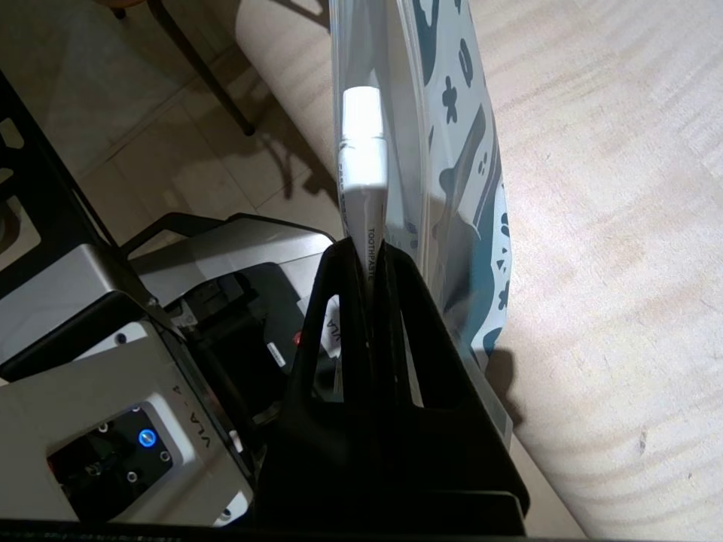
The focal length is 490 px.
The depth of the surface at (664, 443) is two hundred twenty-two millimetres.
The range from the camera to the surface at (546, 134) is two hundred twenty-eight millimetres.
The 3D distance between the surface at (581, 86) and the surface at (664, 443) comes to one hundred sixty-four millimetres.
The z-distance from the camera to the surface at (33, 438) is two hundred forty-two millimetres.
